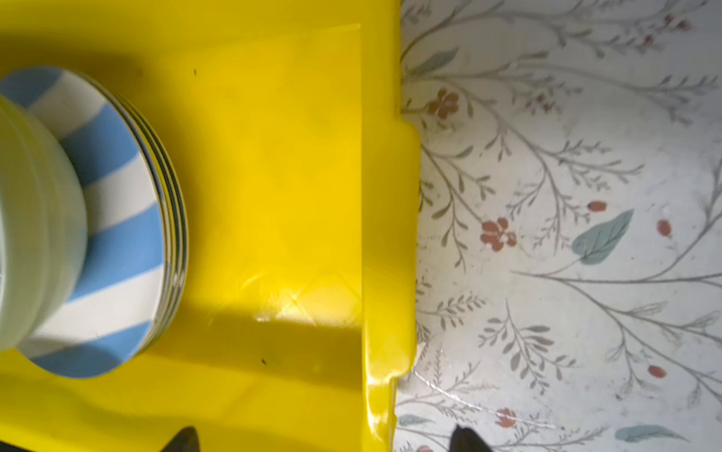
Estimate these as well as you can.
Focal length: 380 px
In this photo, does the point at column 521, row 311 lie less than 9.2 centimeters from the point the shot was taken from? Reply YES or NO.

NO

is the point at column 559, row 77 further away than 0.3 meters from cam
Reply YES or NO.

NO

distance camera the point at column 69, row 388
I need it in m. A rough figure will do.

0.24 meters

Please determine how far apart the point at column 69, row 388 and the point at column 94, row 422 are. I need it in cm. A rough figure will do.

5 centimeters

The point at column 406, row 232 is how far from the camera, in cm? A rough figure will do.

14 centimeters

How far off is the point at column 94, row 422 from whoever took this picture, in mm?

212 millimeters

